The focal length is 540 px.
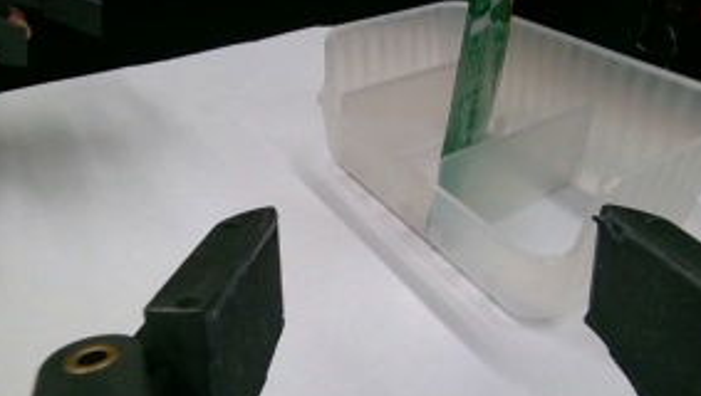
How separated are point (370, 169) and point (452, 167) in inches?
3.04

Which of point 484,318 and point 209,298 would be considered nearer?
point 209,298

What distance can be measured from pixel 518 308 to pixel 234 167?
0.775ft

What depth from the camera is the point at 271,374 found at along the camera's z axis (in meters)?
0.255

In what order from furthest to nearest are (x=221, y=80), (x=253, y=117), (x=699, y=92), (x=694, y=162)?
(x=221, y=80), (x=253, y=117), (x=699, y=92), (x=694, y=162)

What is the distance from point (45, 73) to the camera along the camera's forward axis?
127.6cm

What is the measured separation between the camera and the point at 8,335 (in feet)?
0.931

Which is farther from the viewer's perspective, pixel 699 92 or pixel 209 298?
pixel 699 92

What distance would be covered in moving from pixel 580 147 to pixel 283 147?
0.220 meters

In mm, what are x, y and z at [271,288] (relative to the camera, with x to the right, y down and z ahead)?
(-13, 15, 89)

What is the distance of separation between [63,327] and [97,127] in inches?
8.85

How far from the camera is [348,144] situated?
36.6 centimetres

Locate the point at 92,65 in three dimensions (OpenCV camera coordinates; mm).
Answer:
(-599, -310, 1310)

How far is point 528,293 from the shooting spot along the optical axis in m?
0.249

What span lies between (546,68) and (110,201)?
0.309 meters

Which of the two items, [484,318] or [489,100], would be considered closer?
[484,318]

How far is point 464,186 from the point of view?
298 mm

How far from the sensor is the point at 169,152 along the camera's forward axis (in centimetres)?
42.8

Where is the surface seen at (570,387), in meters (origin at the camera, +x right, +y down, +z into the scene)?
(0.101, 0.087, 0.238)

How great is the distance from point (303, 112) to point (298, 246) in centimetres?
17.9

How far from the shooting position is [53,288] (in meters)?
0.310

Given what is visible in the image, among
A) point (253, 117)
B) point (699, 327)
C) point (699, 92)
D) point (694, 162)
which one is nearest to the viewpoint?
point (699, 327)

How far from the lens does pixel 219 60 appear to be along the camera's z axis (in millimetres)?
574
